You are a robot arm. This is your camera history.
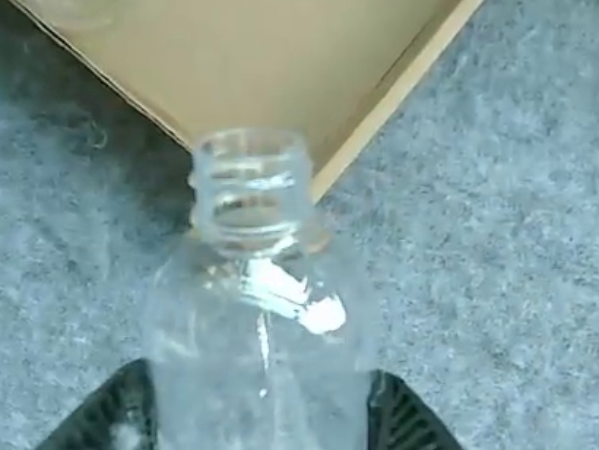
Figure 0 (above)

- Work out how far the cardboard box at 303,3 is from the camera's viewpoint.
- It's roughly 0.244 meters from the lens.
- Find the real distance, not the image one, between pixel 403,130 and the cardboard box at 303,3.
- Just about 0.059 meters.
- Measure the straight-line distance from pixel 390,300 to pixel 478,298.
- Close to 0.034 meters.
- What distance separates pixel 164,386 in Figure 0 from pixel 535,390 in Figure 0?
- Roughly 0.182 meters.
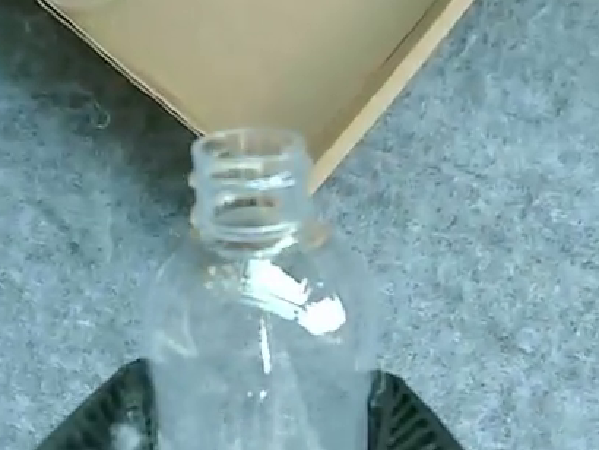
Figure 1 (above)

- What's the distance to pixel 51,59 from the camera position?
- I'd estimate 0.232 meters.
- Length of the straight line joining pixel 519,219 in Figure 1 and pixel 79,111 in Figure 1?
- 0.165 meters or so.
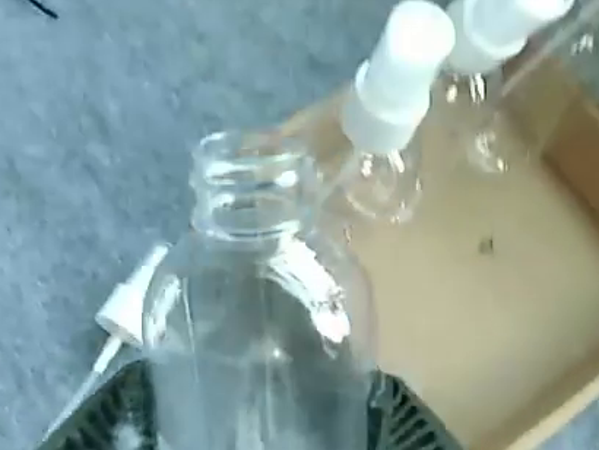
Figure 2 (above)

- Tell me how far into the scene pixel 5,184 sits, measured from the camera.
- The depth is 0.283 meters.
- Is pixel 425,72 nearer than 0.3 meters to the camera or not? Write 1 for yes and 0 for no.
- 1
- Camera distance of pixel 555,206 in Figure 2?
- Roughly 0.321 meters.
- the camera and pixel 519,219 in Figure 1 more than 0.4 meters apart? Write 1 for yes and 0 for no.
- 0
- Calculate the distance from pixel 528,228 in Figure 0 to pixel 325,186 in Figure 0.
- Best guess: 0.095 meters.
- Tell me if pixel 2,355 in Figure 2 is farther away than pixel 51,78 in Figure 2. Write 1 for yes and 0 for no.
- 0
